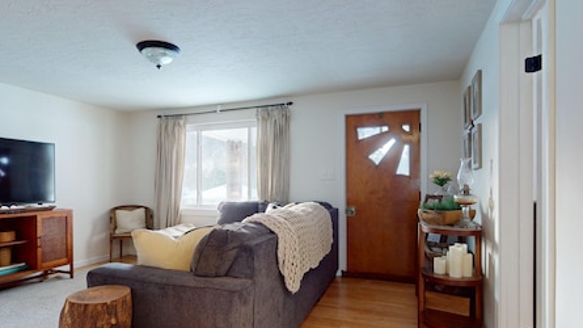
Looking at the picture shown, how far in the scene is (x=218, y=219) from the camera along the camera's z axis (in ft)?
14.2

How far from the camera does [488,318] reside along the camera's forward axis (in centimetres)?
238

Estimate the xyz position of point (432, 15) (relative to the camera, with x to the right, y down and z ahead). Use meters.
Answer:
(0.94, -1.00, 2.45)

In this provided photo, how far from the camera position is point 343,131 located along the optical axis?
428cm

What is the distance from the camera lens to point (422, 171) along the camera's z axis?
4.01 m

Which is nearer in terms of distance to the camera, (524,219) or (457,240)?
(524,219)

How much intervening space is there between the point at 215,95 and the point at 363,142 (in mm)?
1929

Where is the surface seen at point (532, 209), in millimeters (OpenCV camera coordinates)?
(1319, 259, 2004)

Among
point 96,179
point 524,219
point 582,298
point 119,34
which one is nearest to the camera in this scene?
point 582,298

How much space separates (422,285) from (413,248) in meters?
1.50

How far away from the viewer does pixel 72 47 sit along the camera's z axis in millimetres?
2660

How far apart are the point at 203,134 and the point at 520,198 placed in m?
3.95

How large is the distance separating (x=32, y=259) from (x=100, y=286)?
2538 millimetres

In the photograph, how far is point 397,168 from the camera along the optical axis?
4099mm

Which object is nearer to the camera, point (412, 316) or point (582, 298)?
point (582, 298)

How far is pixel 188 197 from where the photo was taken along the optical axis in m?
4.94

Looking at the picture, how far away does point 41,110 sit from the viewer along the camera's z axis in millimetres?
3902

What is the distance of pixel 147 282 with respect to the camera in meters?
1.64

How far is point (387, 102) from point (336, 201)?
51.7 inches

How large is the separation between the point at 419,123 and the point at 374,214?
1165 millimetres

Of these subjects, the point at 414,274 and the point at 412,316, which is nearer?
the point at 412,316

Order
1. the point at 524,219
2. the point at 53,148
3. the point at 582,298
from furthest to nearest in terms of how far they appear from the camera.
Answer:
the point at 53,148, the point at 524,219, the point at 582,298

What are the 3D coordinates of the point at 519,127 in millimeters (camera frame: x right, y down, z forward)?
(1263, -193, 2049)
